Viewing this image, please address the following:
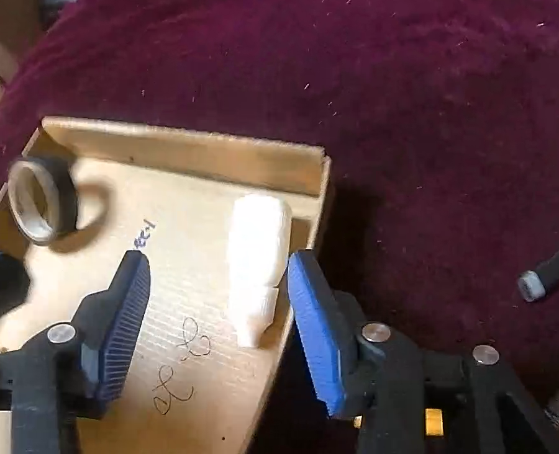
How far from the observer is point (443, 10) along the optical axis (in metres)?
0.210

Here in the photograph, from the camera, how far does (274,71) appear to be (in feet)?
0.750

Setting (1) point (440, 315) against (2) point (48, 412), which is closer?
(2) point (48, 412)

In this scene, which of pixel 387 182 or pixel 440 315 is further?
pixel 387 182

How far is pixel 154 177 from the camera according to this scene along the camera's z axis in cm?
21.6

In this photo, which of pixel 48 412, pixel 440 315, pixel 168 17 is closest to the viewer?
pixel 48 412

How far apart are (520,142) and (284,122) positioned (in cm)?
13.3

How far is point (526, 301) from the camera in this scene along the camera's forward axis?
0.142 metres

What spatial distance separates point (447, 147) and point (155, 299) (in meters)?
0.166

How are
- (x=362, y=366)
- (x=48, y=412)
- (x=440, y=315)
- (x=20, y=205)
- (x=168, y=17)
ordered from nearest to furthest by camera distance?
1. (x=48, y=412)
2. (x=362, y=366)
3. (x=440, y=315)
4. (x=20, y=205)
5. (x=168, y=17)

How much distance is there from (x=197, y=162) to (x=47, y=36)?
31.7 centimetres

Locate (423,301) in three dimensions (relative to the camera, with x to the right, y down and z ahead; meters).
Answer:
(0.063, 0.034, 0.157)

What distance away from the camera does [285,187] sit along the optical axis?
184 millimetres

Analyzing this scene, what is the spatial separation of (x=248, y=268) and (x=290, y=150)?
5.2cm

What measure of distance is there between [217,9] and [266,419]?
289 millimetres

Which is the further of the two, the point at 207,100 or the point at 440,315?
the point at 207,100

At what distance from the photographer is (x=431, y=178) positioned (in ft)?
0.578

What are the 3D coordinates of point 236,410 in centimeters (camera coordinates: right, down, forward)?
(-1.6, 8.2, 15.6)

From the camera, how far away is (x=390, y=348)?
0.080m

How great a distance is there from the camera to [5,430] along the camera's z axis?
0.165m

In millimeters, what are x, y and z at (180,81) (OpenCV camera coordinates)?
(-69, -102, 249)

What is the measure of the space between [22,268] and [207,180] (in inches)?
4.71

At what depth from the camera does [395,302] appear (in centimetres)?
16.1
